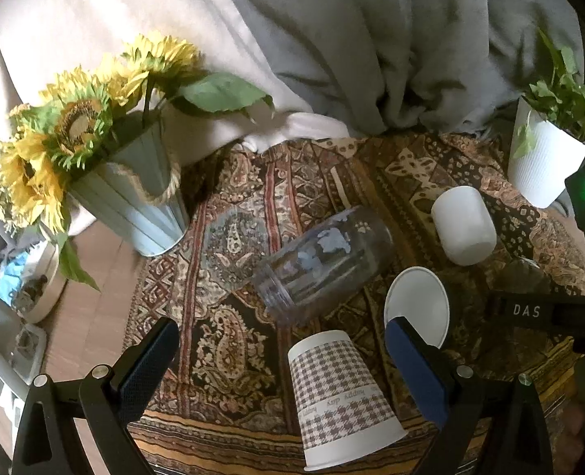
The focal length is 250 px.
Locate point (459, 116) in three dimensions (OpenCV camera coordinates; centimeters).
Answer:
(25.9, -18.9, 29.1)

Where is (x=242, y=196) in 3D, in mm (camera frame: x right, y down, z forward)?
(-75, -62, 369)

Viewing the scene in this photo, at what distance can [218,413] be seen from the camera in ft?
0.585

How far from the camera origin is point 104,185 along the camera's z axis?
20.1cm

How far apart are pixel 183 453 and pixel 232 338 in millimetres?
132

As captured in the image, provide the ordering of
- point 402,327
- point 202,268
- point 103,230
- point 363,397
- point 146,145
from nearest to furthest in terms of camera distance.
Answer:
1. point 402,327
2. point 363,397
3. point 146,145
4. point 202,268
5. point 103,230

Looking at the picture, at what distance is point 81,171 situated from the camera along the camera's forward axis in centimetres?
17.1

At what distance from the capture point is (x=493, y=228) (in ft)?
0.668

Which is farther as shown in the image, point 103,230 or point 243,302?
point 103,230

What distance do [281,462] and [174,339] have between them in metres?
0.154

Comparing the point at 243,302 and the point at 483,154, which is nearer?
the point at 243,302

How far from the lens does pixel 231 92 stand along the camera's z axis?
0.814 ft

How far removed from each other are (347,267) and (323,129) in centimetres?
27.0

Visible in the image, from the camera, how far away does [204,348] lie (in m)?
0.222

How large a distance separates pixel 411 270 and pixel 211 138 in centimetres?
32.4

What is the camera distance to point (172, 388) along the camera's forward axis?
194 mm

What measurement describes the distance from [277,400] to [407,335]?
150 millimetres

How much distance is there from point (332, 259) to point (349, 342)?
0.216 ft

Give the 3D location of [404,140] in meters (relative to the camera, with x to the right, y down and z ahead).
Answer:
(0.191, -0.165, 0.376)

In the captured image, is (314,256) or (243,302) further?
(243,302)

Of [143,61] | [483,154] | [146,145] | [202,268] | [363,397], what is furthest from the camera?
[483,154]

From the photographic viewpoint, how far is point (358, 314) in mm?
226

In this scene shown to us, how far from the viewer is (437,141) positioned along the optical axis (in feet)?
1.241
